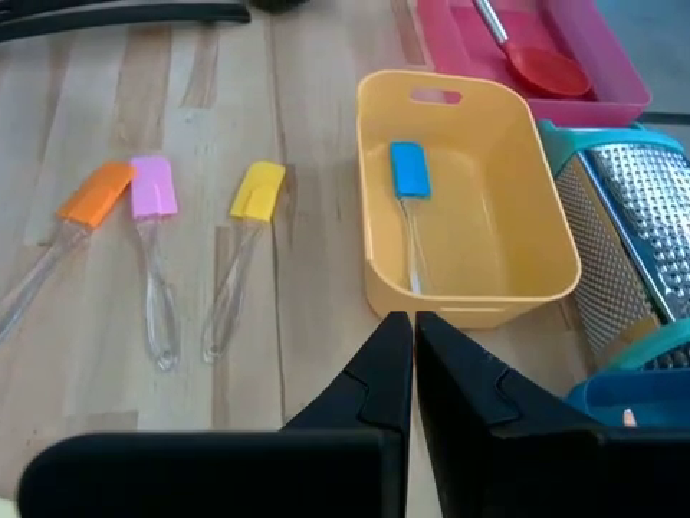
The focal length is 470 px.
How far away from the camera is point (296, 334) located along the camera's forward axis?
1.111 ft

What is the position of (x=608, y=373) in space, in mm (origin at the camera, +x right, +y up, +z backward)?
(165, -71, -282)

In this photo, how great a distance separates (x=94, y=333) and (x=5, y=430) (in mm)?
70

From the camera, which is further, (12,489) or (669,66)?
(669,66)

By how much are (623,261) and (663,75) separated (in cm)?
239.0

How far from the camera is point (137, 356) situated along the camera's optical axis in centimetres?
31.7

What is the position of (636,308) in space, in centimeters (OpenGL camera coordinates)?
(18.6, -3.2, -28.7)

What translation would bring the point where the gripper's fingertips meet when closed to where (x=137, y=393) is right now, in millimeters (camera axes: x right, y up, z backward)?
(-149, -67, -198)

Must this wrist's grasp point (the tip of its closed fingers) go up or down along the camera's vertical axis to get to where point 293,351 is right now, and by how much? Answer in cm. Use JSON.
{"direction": "down", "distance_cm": 4.7}

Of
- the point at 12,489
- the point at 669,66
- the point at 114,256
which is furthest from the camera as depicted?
the point at 669,66

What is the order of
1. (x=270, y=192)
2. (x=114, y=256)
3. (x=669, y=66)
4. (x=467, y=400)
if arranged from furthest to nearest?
(x=669, y=66)
(x=270, y=192)
(x=114, y=256)
(x=467, y=400)

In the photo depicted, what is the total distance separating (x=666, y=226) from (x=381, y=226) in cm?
20.7

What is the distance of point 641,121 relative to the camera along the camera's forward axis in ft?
6.208

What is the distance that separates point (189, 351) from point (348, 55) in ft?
1.148

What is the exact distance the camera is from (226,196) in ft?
1.278

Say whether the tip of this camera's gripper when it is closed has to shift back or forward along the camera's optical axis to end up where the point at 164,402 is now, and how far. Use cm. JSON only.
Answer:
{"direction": "forward", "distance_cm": 19.7}

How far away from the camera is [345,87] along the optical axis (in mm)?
475

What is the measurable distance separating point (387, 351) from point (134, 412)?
0.270 m

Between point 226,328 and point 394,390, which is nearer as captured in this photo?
point 394,390

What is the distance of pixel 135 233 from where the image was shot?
0.362 meters

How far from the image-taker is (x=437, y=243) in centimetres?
39.0

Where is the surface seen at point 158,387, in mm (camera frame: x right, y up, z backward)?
(-119, -83, -309)

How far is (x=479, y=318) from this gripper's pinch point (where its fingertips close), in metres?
0.223

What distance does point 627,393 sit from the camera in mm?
309

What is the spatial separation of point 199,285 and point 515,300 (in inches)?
8.65

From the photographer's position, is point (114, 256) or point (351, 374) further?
point (114, 256)

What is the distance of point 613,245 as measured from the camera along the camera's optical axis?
1.031 ft
